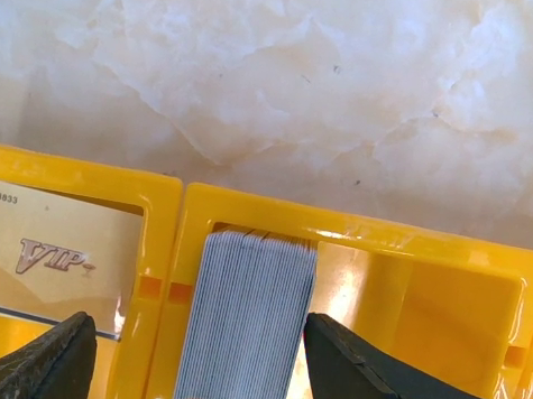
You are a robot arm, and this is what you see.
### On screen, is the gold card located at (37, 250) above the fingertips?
Yes.

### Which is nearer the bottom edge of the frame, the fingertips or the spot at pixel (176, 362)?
The spot at pixel (176, 362) is nearer the bottom of the frame than the fingertips.

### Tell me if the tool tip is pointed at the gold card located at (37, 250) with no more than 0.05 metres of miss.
no

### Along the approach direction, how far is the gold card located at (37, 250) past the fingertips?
Still 55 millimetres.

